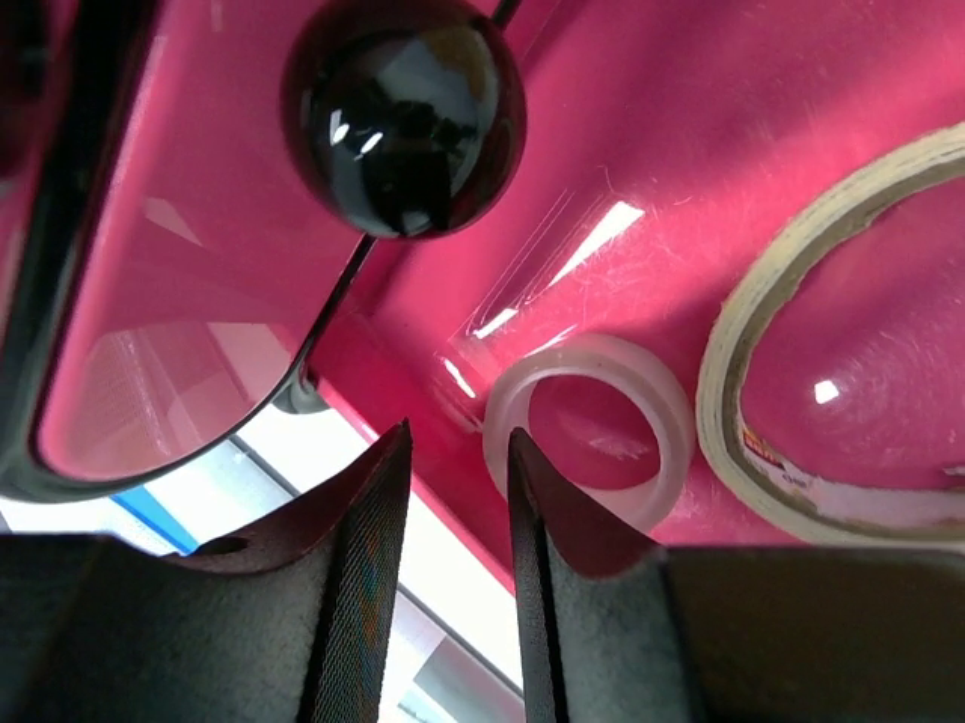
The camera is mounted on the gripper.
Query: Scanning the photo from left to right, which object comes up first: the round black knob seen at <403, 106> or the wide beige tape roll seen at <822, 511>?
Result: The round black knob.
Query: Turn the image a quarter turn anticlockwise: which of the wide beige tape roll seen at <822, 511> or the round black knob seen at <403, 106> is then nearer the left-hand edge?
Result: The round black knob.
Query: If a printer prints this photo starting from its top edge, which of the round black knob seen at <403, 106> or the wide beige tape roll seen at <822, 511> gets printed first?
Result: The round black knob.
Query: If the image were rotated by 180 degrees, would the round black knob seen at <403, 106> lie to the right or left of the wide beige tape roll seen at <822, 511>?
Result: Right.
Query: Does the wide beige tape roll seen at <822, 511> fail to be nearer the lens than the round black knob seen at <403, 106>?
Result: Yes.
